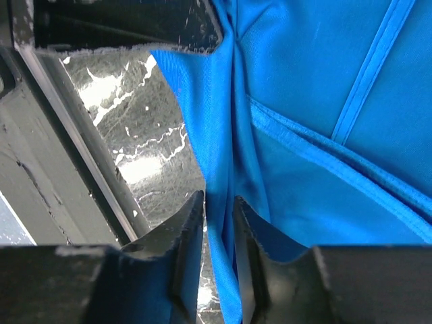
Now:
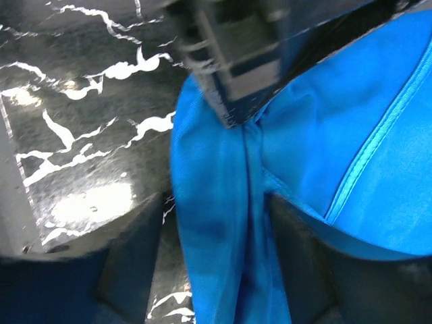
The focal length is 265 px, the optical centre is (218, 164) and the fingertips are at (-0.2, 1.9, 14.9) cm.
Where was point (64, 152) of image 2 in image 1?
[107, 98]
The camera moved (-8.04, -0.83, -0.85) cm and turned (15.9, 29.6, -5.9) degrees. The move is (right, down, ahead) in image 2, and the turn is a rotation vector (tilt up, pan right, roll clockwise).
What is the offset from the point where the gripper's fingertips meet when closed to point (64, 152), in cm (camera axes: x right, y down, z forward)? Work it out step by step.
In image 1: (107, 98)
Lens distortion: small
With the camera's turn undone = (107, 98) rotated by (-15.9, -29.6, 5.9) degrees = (-103, 137)
Shift in x = -103 − 64 = -167 px
Pixels from centre = -103 − 218 = -321 px
Depth = (focal length × move right − pixels from centre × move ahead) ÷ shift = (265 × (-8.04) − (-321) × (-0.85)) ÷ (-167) = (-2130.6 − 272.85) ÷ (-167) = -2403.45 ÷ (-167) = 14.4 cm
Right of the camera = (x − centre x) × depth ÷ focal length = (64 − 218) × 14.4 ÷ 265 = -8.4 cm
Down from the camera = (y − centre y) × depth ÷ focal length = (152 − 164) × 14.4 ÷ 265 = -0.7 cm
Offset = (right, down, depth) − fingertips = (-8.4, -0.7, 14.4) − (-0.2, 1.9, 14.9) = (-8.2, -2.6, -0.5) cm
Is that point where the fingertips would close? no
